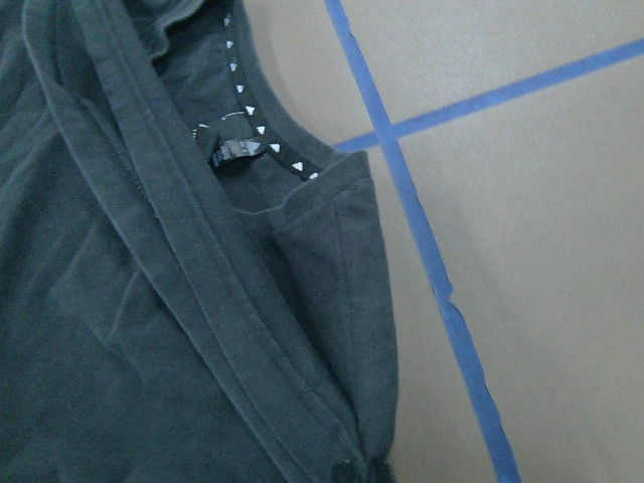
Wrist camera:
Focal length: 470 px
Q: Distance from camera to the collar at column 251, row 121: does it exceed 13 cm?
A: Yes.
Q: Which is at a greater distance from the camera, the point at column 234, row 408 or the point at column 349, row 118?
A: point at column 349, row 118
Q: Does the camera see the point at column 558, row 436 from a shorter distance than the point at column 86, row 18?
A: Yes.
